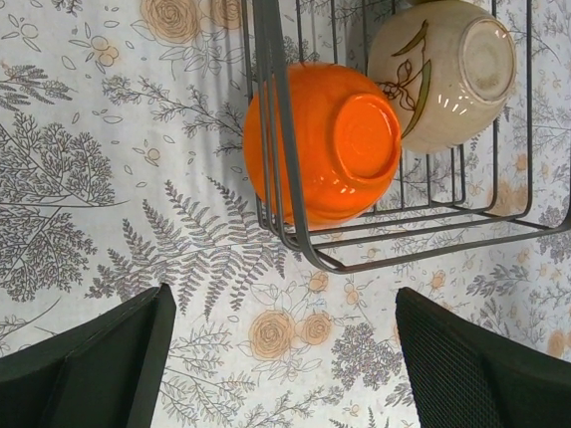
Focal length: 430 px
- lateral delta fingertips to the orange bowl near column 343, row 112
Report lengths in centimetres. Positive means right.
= 3.5
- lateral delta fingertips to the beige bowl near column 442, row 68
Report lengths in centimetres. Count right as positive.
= 10.7
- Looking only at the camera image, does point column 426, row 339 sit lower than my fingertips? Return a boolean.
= True
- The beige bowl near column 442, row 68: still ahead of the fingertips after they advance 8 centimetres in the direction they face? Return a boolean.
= True
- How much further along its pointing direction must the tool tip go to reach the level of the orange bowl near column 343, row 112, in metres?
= 0.138
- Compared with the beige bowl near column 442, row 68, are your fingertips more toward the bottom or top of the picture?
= Bottom
